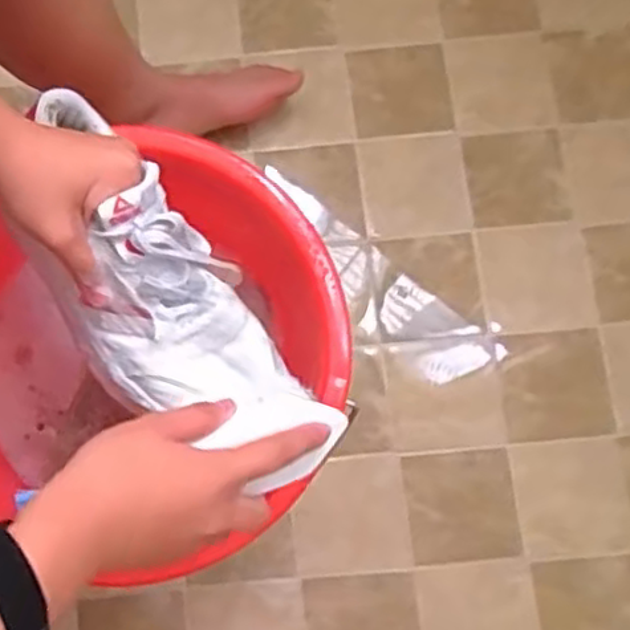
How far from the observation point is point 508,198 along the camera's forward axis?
90.7cm

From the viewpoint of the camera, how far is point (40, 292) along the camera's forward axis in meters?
0.654

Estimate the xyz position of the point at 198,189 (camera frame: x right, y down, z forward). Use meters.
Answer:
(-0.084, -0.089, 0.578)

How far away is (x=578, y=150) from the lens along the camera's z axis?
930 mm

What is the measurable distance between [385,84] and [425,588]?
1.680ft

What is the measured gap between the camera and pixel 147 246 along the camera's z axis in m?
0.434

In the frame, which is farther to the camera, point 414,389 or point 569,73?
point 569,73

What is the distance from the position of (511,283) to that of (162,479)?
586 mm

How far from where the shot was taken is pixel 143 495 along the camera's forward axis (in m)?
0.376

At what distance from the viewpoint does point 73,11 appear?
60.3 cm

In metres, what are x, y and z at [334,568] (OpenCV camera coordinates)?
(0.014, 0.241, 0.811)

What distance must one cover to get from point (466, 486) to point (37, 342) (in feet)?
1.431

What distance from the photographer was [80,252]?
0.429 meters

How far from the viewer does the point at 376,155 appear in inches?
35.17

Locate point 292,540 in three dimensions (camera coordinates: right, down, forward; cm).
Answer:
(-2.6, 21.6, 80.8)

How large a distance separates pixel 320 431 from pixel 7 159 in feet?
0.711

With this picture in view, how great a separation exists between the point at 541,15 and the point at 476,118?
0.458 ft

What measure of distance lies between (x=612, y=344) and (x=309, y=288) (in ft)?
1.447

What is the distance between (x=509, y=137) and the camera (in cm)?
91.7
